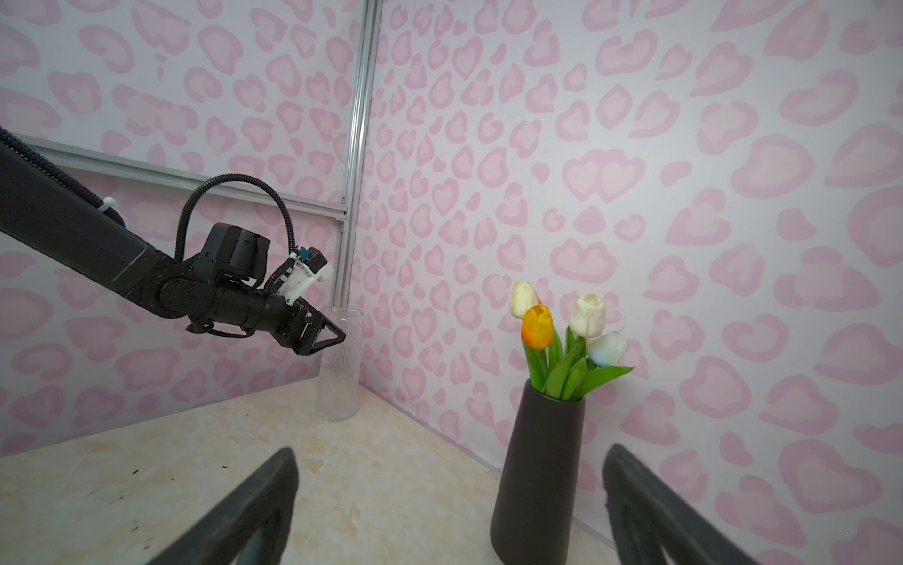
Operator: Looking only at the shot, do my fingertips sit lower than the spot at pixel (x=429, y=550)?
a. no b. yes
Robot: a
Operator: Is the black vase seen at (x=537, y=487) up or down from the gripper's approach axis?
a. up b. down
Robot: b
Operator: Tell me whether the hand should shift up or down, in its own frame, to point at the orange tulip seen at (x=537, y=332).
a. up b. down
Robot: b
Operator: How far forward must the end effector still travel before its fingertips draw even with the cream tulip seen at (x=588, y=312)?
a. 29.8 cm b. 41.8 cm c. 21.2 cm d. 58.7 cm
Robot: c
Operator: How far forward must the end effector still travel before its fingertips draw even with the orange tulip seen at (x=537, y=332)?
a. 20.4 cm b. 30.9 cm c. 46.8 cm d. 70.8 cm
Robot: a
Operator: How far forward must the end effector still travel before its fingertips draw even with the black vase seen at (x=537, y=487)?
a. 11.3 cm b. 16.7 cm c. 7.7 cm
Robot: b
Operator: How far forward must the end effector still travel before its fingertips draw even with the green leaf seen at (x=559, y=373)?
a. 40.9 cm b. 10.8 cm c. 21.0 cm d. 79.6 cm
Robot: c
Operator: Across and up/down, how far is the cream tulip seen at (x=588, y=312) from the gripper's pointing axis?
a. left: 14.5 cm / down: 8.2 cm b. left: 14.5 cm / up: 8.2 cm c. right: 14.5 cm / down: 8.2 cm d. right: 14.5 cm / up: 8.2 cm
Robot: c
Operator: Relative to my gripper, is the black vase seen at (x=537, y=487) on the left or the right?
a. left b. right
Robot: b
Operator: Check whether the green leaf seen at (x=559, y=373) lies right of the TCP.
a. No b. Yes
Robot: b
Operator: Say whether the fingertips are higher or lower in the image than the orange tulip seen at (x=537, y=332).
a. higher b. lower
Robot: b
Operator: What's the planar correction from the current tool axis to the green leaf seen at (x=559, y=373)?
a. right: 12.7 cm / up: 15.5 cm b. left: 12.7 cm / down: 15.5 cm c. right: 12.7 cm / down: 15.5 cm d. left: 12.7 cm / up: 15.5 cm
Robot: c
